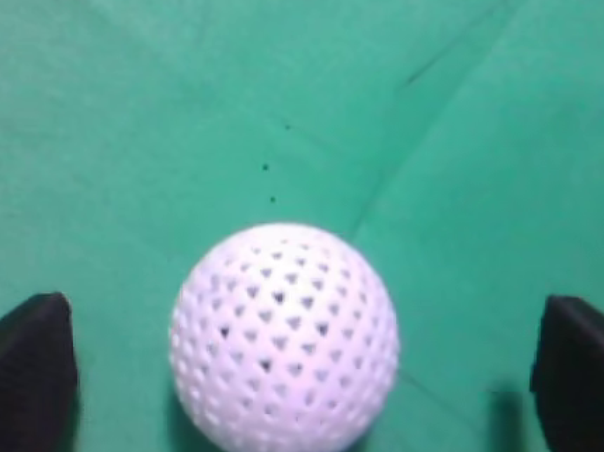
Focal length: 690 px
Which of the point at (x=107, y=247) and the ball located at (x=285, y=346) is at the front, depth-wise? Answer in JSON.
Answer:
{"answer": "ball located at (x=285, y=346)"}
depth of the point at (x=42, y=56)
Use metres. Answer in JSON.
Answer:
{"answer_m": 0.145}
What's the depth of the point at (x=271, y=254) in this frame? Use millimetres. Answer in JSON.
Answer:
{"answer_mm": 113}
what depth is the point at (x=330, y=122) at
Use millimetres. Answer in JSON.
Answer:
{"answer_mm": 152}
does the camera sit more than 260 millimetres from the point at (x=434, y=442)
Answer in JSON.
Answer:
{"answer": false}
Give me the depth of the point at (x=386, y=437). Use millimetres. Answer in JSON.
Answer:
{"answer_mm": 152}
